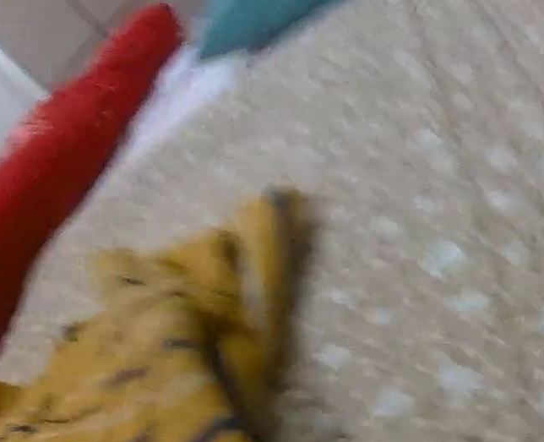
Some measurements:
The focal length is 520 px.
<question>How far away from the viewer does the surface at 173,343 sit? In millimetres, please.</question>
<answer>Roughly 227 mm from the viewpoint.</answer>
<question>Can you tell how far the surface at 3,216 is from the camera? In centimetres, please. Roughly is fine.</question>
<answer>The depth is 73 cm.</answer>
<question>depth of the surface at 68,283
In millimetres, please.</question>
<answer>Depth: 561 mm.</answer>
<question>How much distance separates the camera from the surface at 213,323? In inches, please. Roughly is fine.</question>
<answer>The camera is 9 in from the surface at 213,323.</answer>
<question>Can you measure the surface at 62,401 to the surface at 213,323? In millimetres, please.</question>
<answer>144 mm</answer>
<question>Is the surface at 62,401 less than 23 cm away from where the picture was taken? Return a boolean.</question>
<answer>false</answer>
